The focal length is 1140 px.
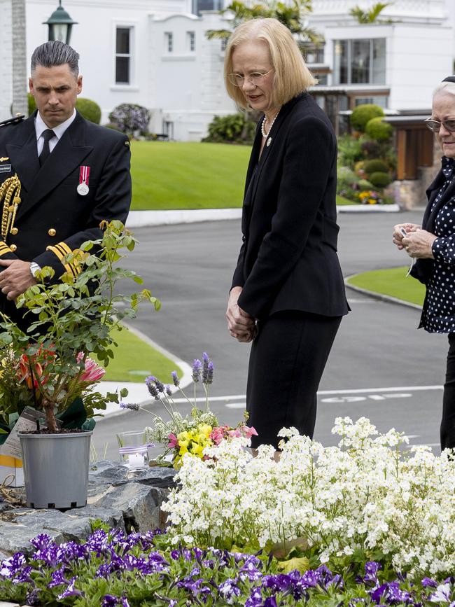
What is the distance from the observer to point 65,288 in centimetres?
459

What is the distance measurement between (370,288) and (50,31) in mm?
7919

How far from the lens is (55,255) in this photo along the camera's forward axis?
5.20 metres

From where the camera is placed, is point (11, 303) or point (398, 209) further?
point (398, 209)

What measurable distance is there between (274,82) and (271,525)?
1853 millimetres

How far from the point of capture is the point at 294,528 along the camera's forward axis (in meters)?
3.96

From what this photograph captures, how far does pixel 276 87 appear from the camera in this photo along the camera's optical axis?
15.5 ft

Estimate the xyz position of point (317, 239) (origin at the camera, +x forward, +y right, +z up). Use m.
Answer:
(4.79, 0.38, 0.27)

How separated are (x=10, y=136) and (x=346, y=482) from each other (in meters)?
2.64

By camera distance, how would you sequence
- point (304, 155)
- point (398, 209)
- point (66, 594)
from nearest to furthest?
point (66, 594), point (304, 155), point (398, 209)

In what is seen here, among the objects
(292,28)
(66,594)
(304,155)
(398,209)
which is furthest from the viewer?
(292,28)

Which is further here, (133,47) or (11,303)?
(133,47)

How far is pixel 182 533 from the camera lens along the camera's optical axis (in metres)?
4.04

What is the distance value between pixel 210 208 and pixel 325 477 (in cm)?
3372

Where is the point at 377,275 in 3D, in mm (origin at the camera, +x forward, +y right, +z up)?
(24328, 3192, 595)

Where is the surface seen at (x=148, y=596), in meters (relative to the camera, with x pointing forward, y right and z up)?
(3.66, -0.25, -0.94)

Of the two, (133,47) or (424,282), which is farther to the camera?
(133,47)

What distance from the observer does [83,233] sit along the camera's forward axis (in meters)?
5.29

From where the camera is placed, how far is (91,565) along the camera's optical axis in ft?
12.8

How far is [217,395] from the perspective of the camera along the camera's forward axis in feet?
40.4

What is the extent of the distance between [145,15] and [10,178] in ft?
177

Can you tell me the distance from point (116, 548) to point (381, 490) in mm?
966

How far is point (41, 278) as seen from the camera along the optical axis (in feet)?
15.6
